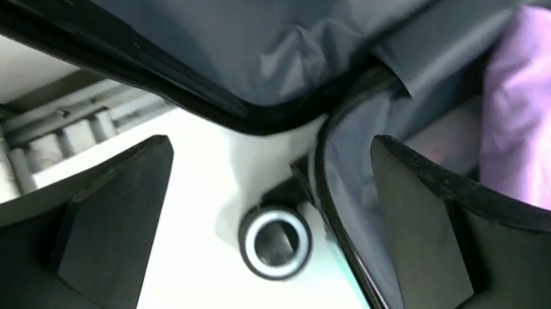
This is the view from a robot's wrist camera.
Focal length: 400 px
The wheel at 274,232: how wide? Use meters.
0.054

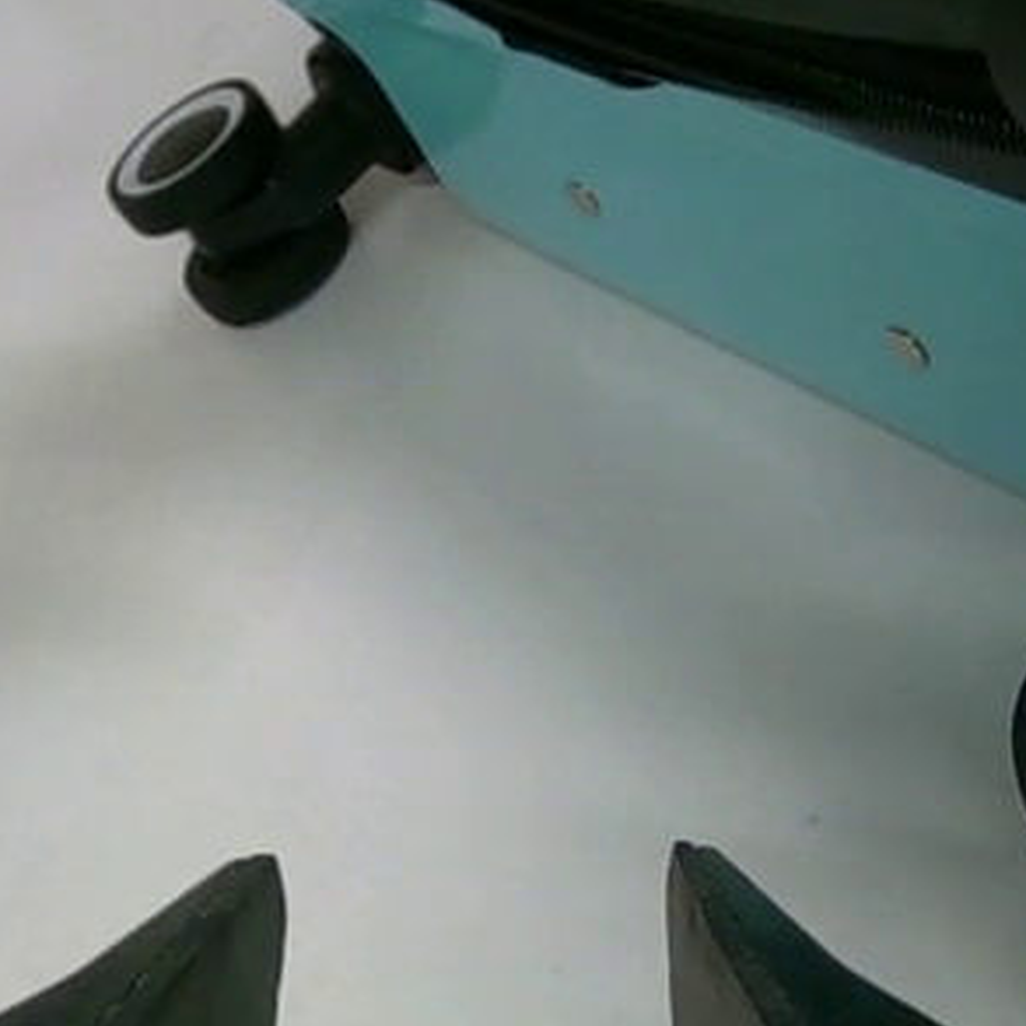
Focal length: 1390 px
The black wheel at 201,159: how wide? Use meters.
0.045

